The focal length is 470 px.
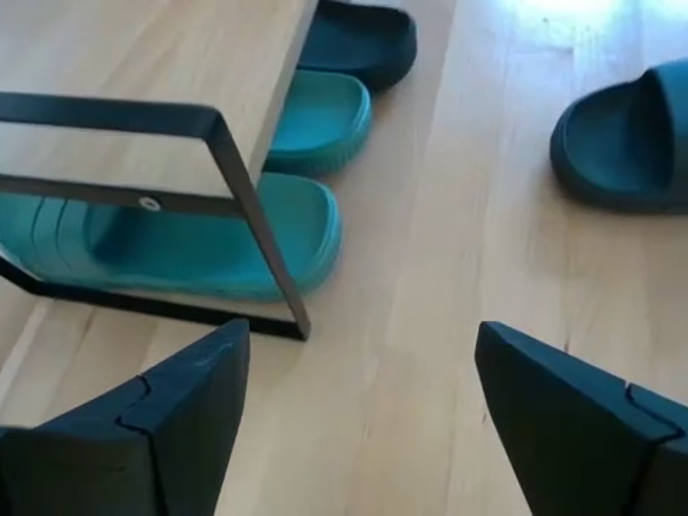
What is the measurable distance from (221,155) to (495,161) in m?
0.26

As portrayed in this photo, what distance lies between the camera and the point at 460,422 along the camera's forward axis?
0.849ft

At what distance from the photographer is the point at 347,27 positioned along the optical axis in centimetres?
37.2

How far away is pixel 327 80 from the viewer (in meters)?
0.34

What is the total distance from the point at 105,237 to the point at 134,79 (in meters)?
0.14

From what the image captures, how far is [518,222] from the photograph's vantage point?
318mm

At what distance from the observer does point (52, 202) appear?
0.29 meters

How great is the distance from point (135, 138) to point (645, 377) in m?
0.29

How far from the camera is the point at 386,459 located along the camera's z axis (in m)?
0.25

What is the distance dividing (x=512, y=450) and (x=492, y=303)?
215mm

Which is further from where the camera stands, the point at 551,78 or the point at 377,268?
the point at 551,78

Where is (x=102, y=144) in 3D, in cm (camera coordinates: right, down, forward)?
(-9.2, -4.4, 17.1)

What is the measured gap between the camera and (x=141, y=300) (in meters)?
0.30

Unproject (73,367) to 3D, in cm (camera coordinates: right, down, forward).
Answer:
(-17.6, 7.2, 28.8)

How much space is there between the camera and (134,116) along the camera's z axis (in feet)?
0.43

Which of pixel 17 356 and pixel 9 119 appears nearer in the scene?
pixel 9 119

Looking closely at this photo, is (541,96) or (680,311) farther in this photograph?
(541,96)

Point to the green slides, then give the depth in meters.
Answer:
(178, 235), 0.295 meters
